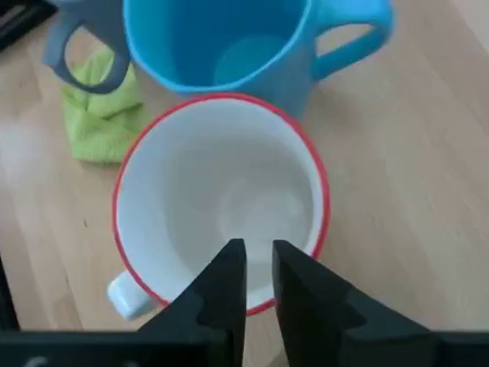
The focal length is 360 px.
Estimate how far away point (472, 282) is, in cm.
31.6
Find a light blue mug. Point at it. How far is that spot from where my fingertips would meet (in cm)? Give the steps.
Where the fingertips would meet: pixel (261, 257), depth ≈ 10.9 cm
Light blue mug: pixel (212, 45), depth ≈ 22.8 cm
Forward = object depth - fingertip depth = 22.8 - 10.9 = 11.9 cm
Right of the fingertips ≈ -2.0 cm
Down from the fingertips ≈ -11.6 cm
Total distance = √(forward² + right² + down²) = √(11.9² + (-2.0)² + (-11.6)²) = 16.7 cm
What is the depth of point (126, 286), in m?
0.149
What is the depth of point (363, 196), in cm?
35.1
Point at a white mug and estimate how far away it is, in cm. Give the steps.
Position in the image: (222, 175)
Edges: (112, 206), (328, 206)
Size in the image = 328 - 112 = 216 px
Actual size ≈ 7.9 cm
Distance = focal length × actual size / size in the image = 360 × 7.9 / 216 = 13.2 cm
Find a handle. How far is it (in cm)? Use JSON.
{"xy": [69, 22], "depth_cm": 20.4}
